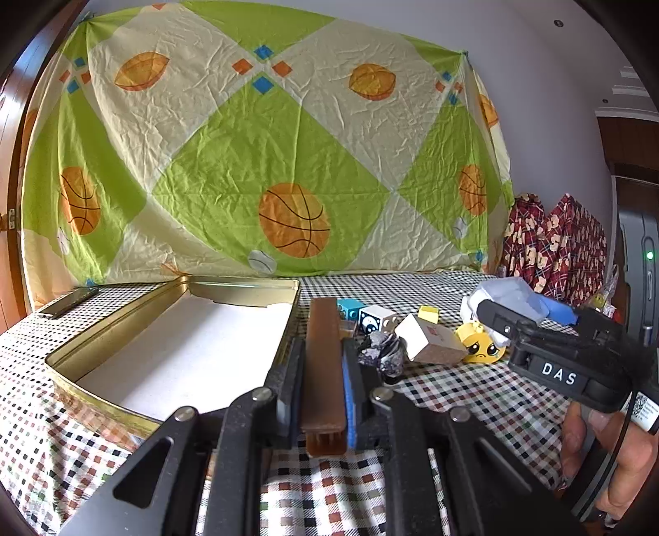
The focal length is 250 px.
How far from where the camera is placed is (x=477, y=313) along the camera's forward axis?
0.166 meters

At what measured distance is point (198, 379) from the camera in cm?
19.8

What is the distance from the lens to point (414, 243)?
0.624 metres

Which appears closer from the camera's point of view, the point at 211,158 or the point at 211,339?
the point at 211,339

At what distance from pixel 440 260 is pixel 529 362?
617 mm

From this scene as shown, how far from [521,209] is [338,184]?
0.782m

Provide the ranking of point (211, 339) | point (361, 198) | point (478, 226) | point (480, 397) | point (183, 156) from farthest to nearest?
point (478, 226) > point (361, 198) > point (183, 156) > point (211, 339) > point (480, 397)

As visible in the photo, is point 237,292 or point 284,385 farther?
point 237,292

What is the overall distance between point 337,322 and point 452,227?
66.1 centimetres

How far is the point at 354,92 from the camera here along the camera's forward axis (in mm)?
474

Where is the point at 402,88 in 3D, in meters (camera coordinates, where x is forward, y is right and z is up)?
(0.503, 0.215, 0.520)

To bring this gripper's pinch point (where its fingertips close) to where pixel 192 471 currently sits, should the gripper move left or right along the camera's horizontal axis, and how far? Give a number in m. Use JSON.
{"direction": "left", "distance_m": 0.035}

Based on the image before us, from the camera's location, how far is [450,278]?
23.89 inches

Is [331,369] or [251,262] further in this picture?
[251,262]

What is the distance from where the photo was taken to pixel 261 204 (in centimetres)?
48.8

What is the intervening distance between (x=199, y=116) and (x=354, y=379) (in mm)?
551

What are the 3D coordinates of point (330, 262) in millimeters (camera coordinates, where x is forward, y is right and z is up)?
(573, 18, 45)

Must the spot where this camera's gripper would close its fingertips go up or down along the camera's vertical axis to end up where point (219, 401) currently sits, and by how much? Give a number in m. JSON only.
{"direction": "down", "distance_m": 0.061}

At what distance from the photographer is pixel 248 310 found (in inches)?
14.35

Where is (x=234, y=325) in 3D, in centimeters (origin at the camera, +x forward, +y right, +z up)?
(31.5, -11.5, -5.7)

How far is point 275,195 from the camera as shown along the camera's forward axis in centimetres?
49.2

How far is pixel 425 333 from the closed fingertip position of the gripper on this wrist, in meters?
0.128

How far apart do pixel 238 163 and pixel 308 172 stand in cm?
14.8

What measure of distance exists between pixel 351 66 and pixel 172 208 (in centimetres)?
54.1

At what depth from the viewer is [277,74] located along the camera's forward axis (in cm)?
41.2

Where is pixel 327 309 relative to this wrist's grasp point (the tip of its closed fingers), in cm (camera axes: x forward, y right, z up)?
(0.9, 0.3, 2.0)

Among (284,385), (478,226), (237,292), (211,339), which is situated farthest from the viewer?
(478,226)
